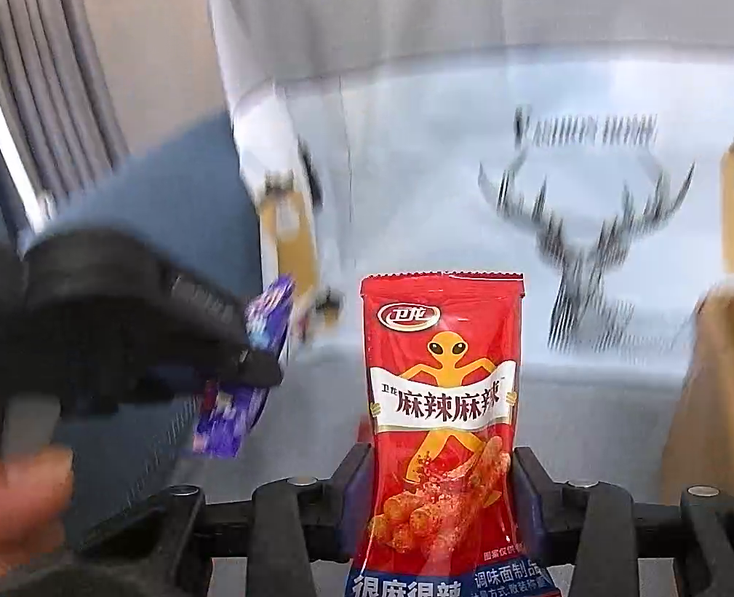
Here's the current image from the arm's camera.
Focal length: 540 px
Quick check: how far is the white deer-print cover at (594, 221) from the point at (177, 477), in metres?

0.386 m

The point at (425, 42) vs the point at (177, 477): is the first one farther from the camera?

yes

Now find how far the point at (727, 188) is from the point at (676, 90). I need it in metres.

0.096 m

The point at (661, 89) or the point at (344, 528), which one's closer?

the point at (344, 528)

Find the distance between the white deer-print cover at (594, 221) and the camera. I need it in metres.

0.432 m

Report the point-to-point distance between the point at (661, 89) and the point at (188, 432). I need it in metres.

0.467 m

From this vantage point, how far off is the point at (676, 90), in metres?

0.387 m

